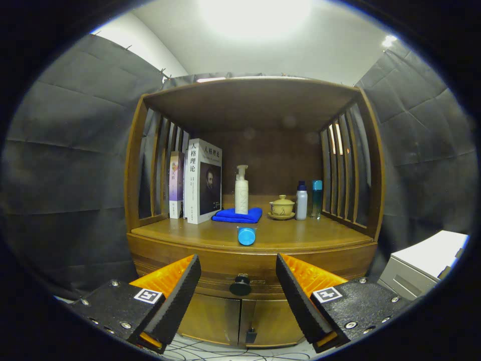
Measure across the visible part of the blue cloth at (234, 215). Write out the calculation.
Real size ≈ 14.2 cm
Edge pixels: (214, 215), (261, 215)
Size in pixels = 261 - 214 = 47 px
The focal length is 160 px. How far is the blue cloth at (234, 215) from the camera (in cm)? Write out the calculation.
Depth = focal length * real size / size in pixels = 160 * 14.2 / 47 = 48.3 cm
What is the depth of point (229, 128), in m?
0.604
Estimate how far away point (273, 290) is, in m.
0.244
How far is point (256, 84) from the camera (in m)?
0.304
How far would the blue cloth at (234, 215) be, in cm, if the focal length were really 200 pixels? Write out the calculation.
Depth = focal length * real size / size in pixels = 200 * 14.2 / 47 = 60.4 cm
